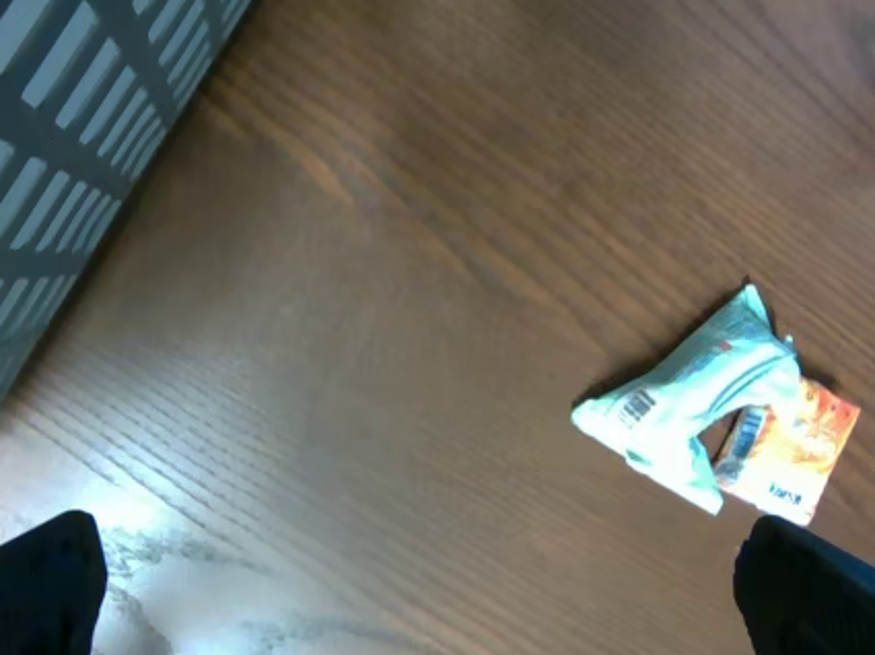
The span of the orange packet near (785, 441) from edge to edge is 5.4 centimetres.
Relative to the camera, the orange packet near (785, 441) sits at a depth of 36.2 centimetres.
